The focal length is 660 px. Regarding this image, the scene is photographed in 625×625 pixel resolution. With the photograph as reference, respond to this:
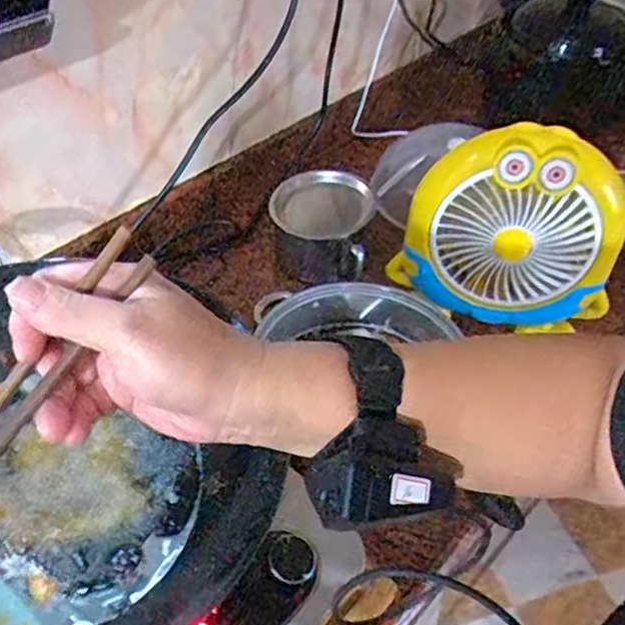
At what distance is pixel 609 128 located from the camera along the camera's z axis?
141.3 centimetres

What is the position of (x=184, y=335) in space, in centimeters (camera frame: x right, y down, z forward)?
(-5.6, 1.0, 28.3)

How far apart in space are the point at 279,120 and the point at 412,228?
0.39 meters

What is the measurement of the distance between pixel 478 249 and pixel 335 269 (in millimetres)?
210

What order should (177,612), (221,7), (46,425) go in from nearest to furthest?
(46,425) → (177,612) → (221,7)

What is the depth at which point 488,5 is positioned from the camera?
1442 millimetres

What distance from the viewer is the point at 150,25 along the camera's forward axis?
2.698 ft

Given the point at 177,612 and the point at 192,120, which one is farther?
the point at 192,120

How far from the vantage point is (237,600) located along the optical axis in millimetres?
519

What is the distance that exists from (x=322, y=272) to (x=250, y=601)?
0.54 metres

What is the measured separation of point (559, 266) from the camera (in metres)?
0.80

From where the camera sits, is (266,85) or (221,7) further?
(266,85)

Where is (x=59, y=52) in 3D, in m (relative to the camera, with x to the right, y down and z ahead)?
(-0.281, -0.288, 0.730)

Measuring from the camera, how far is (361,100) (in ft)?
4.12

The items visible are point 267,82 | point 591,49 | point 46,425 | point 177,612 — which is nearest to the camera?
point 46,425

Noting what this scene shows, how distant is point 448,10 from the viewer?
4.886ft

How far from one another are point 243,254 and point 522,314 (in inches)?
16.08

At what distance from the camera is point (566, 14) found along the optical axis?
126.0 cm

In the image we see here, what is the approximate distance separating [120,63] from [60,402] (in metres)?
0.62

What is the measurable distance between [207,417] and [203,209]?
2.474 feet

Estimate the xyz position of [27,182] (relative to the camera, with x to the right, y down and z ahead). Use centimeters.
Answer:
(-34.8, -15.9, 79.4)

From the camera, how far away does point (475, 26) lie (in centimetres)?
156.5

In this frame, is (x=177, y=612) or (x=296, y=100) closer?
(x=177, y=612)
